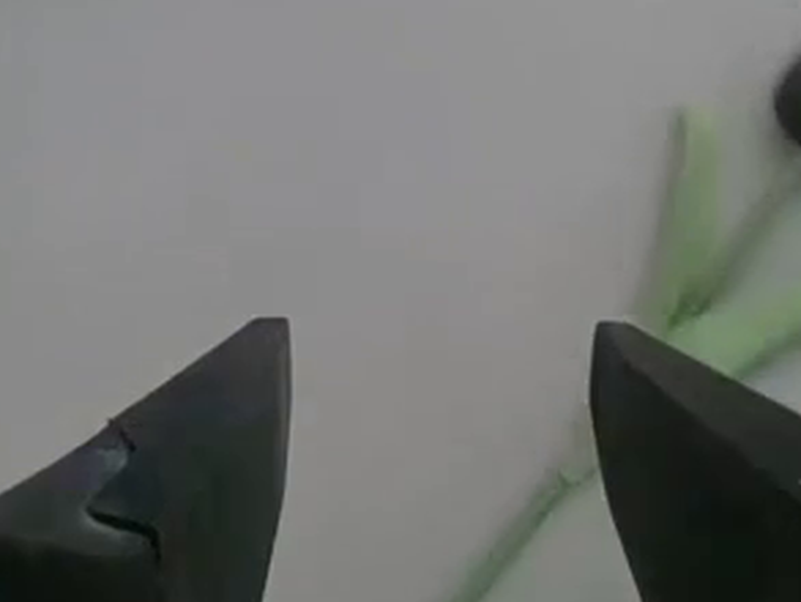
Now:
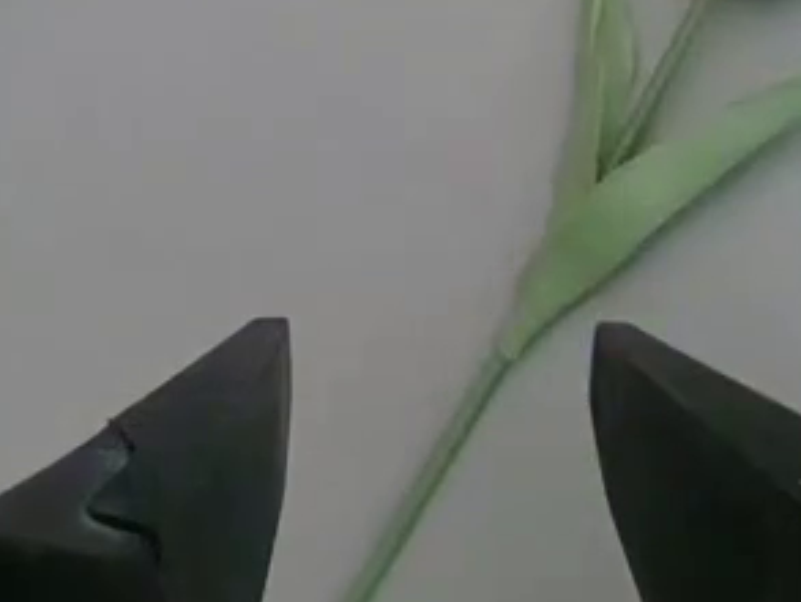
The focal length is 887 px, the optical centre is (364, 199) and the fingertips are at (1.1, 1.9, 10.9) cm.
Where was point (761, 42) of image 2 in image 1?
out of view
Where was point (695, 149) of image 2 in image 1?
[768, 313]
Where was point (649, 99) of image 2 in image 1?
[721, 267]
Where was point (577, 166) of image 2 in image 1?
[649, 314]
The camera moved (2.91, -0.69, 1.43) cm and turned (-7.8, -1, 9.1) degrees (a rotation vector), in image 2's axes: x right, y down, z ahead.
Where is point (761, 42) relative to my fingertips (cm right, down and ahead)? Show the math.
Match in image 1: out of view, so can't triangulate
Depth by eye ≈ 21.2 cm
Right of the camera = (x − centre x) × depth ÷ focal length = (761 − 364) × 21.2 ÷ 887 = 9.5 cm
Down from the camera = (y − centre y) × depth ÷ focal length = (42 − 199) × 21.2 ÷ 887 = -3.8 cm
Offset = (right, down, depth) − fingertips = (9.5, -3.8, 21.2) − (1.1, 1.9, 10.9) = (8.4, -5.7, 10.3) cm
Would closing now pinch that exact spot? no
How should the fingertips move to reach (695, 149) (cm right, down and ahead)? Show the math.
Match in image 1: (768, 313)
Lens distortion: small
Corrected for the turn = (768, 313) rotated by (7.8, 1, -9.1) degrees = (789, 126)
Shift in x = 789 − 695 = 94 px
Pixels from centre = 789 − 364 = 425 px
Depth = (focal length × move right − pixels from centre × move ahead) ÷ shift = (887 × 2.91 − 425 × 1.43) ÷ 94 = (2581.17 − 607.75) ÷ 94 = 1973.42 ÷ 94 = 21.0 cm
Right of the camera = (x − centre x) × depth ÷ focal length = (695 − 364) × 21.0 ÷ 887 = 7.8 cm
Down from the camera = (y − centre y) × depth ÷ focal length = (149 − 199) × 21.0 ÷ 887 = -1.2 cm
Offset = (right, down, depth) − fingertips = (7.8, -1.2, 21.0) − (1.1, 1.9, 10.9) = (6.7, -3.1, 10.1) cm
Would closing now pinch that exact spot? no
